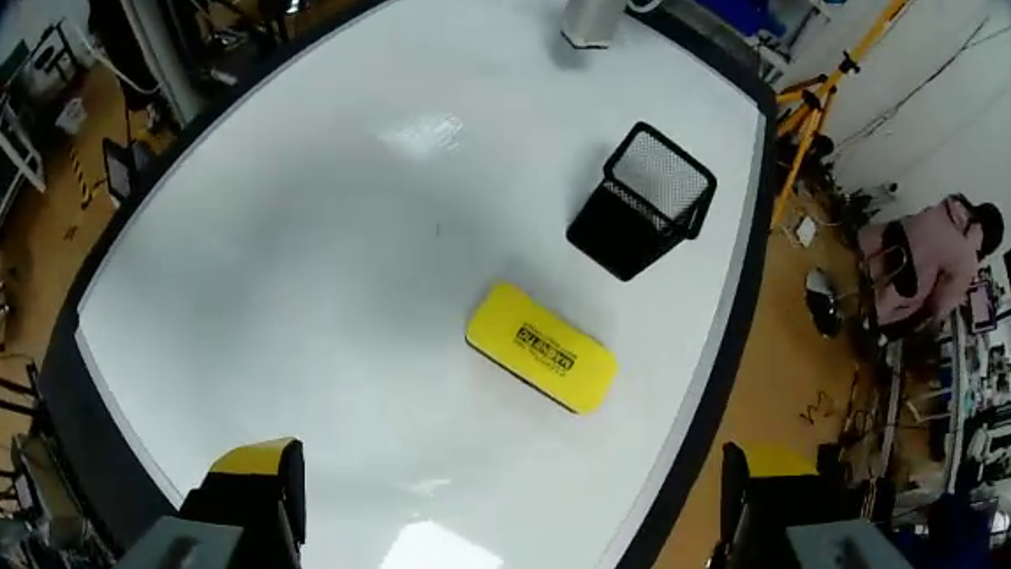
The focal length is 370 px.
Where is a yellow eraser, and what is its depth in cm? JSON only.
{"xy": [513, 330], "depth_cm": 26.2}
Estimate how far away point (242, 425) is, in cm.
21.8
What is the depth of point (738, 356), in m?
0.319
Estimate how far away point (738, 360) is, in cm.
31.9
